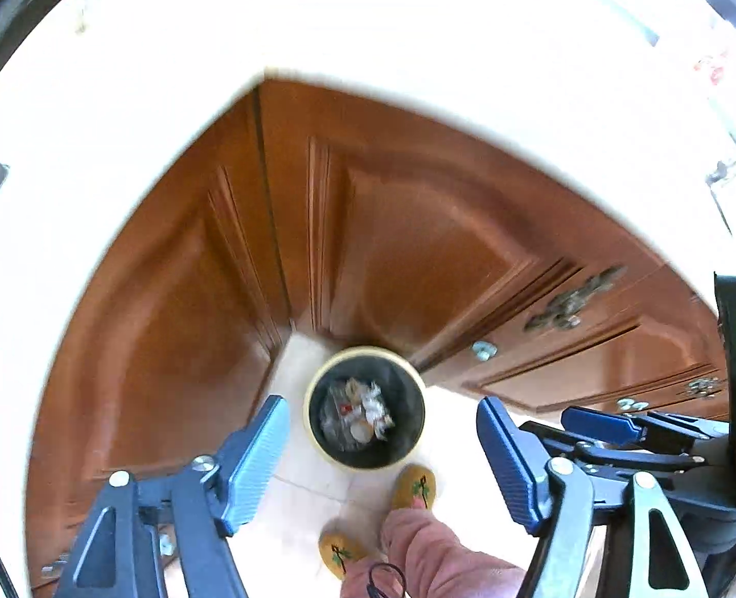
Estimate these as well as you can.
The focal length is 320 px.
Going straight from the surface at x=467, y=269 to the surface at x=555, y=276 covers 86 mm.
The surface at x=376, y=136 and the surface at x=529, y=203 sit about 116 mm from each other.
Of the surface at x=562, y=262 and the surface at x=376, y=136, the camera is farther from the surface at x=562, y=262.
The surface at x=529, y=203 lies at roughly 196 mm from the camera.
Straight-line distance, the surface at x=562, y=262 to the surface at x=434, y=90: 173 mm.
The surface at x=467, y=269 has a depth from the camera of 299 mm.
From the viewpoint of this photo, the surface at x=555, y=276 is 249 mm away.
